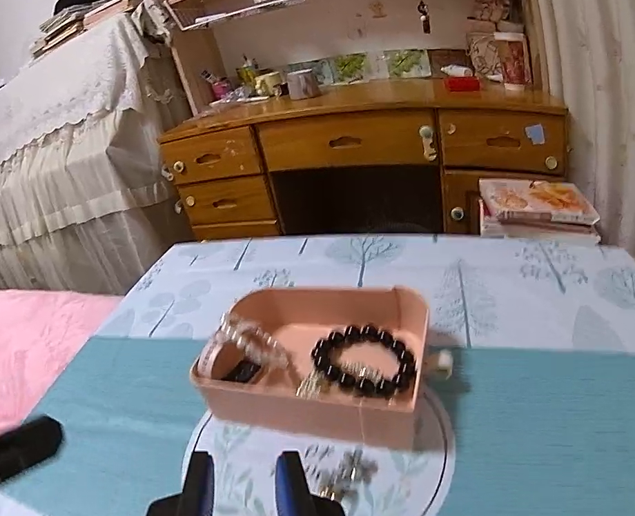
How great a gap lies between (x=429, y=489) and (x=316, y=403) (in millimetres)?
98

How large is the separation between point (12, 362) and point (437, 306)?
2.603 ft

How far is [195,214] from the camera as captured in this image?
1.392 m

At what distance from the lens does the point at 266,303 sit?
406 millimetres

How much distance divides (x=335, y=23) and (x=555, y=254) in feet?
4.315

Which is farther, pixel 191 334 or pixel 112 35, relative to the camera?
pixel 112 35

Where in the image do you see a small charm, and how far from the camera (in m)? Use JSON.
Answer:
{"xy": [353, 472], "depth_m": 0.261}

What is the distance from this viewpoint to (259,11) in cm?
126.2

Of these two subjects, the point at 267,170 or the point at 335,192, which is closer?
the point at 267,170

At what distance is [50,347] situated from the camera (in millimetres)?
687

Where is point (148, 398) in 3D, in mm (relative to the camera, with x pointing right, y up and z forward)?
(-158, -130, 358)

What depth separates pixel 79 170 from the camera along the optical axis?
50.94 inches

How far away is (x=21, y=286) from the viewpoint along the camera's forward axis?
66.71 inches

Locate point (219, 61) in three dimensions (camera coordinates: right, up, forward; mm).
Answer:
(-353, 819, 1555)

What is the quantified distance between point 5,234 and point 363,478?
1967 millimetres

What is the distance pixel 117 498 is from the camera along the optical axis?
26.2 centimetres

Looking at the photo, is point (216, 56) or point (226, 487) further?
point (216, 56)

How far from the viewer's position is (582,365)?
0.308 metres

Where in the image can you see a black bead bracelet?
(364, 360)

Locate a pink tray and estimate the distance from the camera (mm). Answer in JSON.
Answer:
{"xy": [311, 419], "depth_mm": 282}
